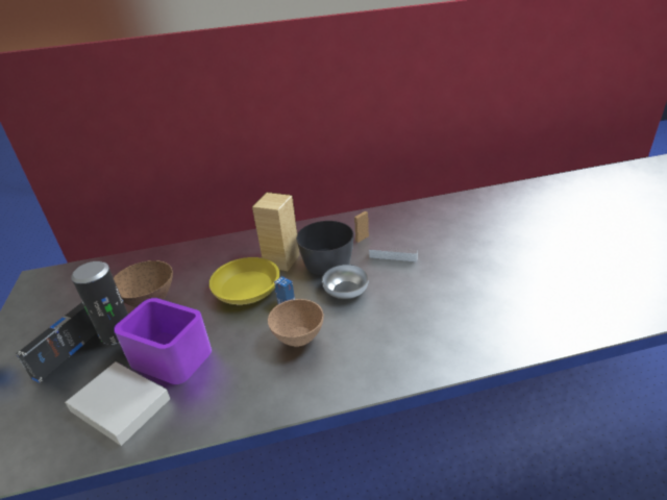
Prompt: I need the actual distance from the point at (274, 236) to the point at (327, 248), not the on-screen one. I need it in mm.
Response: 133

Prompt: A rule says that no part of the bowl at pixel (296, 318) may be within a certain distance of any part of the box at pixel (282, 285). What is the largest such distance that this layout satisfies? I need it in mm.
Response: 31

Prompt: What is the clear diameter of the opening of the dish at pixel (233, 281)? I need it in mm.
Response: 117

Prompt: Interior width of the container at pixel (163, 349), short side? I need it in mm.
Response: 69

